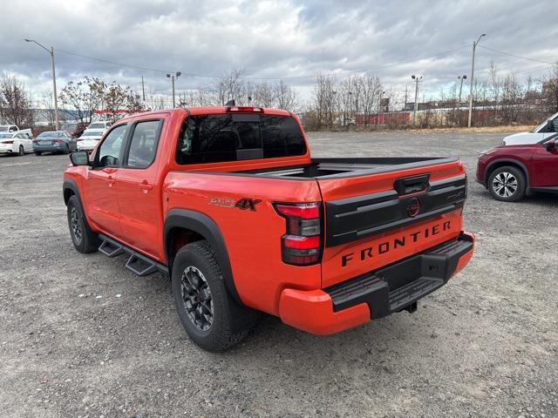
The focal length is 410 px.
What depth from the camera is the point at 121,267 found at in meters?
5.11

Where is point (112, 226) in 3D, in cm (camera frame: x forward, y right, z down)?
(454, -182, 20)

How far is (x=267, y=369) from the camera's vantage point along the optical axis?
118 inches

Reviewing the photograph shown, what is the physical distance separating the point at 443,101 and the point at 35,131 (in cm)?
4568

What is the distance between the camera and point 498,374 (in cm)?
286

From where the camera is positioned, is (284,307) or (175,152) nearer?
(284,307)

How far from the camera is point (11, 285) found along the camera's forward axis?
4.63 metres

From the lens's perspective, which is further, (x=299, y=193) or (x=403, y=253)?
(x=403, y=253)

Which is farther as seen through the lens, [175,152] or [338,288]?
[175,152]

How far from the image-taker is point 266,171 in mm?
4172

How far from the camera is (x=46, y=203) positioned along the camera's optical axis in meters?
9.62

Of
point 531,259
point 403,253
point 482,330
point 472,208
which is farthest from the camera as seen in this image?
point 472,208

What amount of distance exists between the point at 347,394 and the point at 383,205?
4.12 ft

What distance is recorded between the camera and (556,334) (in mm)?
3354

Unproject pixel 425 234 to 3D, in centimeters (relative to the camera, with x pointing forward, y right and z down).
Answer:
(309, 109, 19)

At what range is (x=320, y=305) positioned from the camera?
233cm

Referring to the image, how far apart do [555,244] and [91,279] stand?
6019mm

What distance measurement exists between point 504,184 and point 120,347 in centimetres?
783

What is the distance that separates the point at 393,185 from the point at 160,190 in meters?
1.91

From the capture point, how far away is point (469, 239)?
349 cm

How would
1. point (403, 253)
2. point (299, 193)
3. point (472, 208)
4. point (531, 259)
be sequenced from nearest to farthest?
1. point (299, 193)
2. point (403, 253)
3. point (531, 259)
4. point (472, 208)

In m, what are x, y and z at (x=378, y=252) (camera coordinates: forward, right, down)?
(2.72, 0.66, 0.29)

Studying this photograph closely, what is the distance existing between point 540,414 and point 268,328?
6.55 ft
